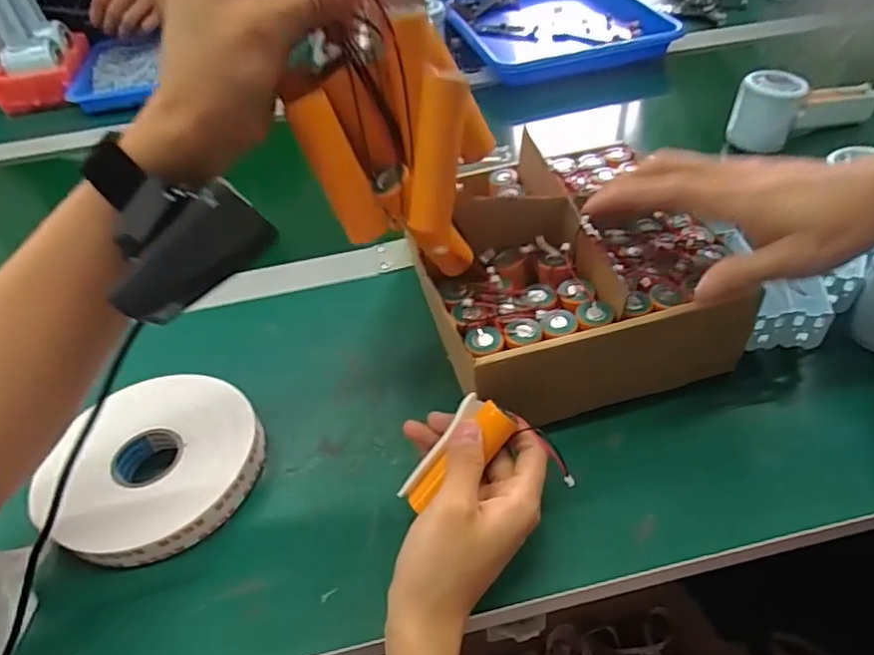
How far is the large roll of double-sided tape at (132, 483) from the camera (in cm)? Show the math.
Edge pixels: (37, 471), (261, 471)
Actual span ≈ 14.1 cm
Span in pixels = 261 - 37 = 224 px
Focal length ≈ 590 px
Depth = focal length * actual span / span in pixels = 590 * 14.1 / 224 = 37.1 cm
